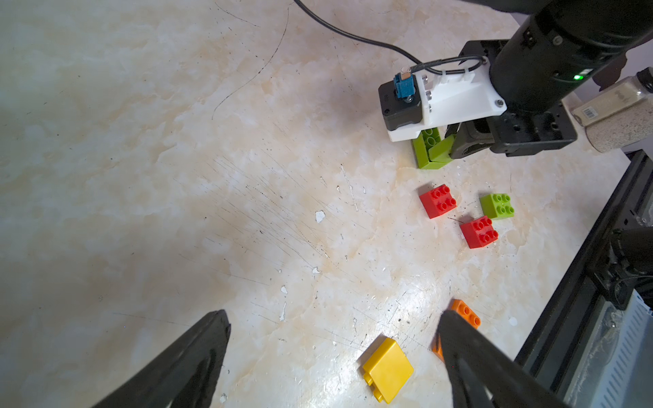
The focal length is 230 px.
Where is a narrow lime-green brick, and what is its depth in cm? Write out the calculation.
Position in the image: (495, 203)
Opposite edges: (482, 209), (510, 203)
Span in the image = √((510 − 482)² + (209 − 203)²) = 29 px
Real span ≈ 3.8 cm
Distance from the camera = focal length × real span / span in the image = 230 × 3.8 / 29 = 30.1 cm
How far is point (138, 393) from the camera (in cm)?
5.6
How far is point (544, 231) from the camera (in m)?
0.350
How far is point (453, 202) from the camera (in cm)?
28.8
